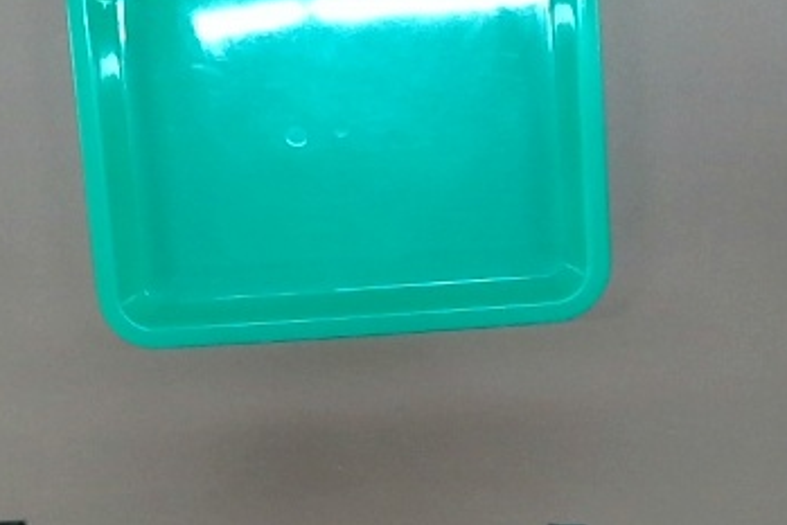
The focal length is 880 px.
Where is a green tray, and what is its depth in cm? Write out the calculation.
Position in the image: (341, 116)
Endpoints: (83, 146), (600, 107)
Apparent span = sqrt((600 - 83)**2 + (146 - 107)**2) = 518 px
True span ~ 32.9 cm
Depth = focal length * true span / apparent span = 880 * 32.9 / 518 = 55.9 cm
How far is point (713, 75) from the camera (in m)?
0.569
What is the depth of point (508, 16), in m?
0.570
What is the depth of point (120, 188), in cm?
57.1
